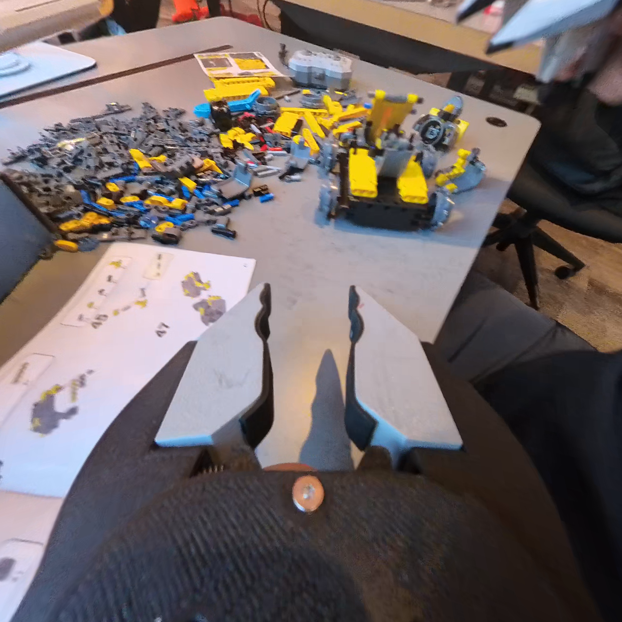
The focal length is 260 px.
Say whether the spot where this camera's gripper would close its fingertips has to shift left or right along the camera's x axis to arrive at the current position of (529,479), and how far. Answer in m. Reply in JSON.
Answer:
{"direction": "right", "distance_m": 0.047}

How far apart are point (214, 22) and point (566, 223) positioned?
108.3 centimetres

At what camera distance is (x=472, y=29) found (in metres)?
0.435

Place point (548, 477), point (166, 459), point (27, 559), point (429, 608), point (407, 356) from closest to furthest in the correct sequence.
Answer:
point (429, 608) → point (166, 459) → point (407, 356) → point (27, 559) → point (548, 477)

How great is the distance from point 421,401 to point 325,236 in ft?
0.697

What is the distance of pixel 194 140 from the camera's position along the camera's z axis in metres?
0.319

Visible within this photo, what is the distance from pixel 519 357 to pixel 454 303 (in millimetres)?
96

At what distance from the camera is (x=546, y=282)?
117.2cm

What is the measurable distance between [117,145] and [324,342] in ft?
1.082

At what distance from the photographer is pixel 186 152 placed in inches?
11.93

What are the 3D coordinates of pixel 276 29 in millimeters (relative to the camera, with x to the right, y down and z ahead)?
(-297, -2418, 2245)

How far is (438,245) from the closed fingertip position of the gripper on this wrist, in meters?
0.181

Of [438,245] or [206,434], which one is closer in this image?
[206,434]

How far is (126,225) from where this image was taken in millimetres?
237

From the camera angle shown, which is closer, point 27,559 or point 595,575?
point 27,559

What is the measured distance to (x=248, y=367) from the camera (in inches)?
3.24

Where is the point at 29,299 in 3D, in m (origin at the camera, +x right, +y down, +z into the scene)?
(-0.211, -0.009, 0.196)

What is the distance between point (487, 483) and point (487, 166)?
437 mm

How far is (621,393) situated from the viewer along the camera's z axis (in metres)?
0.178

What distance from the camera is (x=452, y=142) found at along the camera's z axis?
1.183 ft

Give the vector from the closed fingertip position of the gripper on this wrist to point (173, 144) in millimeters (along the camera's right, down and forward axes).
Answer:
(-163, -184, 159)

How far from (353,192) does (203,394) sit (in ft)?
0.744

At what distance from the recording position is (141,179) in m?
0.275

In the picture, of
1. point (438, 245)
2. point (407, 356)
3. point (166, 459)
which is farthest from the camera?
point (438, 245)

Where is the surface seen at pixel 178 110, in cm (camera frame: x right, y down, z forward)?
(-18.2, -27.4, 35.7)

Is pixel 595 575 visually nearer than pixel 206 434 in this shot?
No

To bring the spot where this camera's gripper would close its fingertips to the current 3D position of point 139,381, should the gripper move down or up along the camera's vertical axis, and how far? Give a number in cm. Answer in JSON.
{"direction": "down", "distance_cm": 5.8}
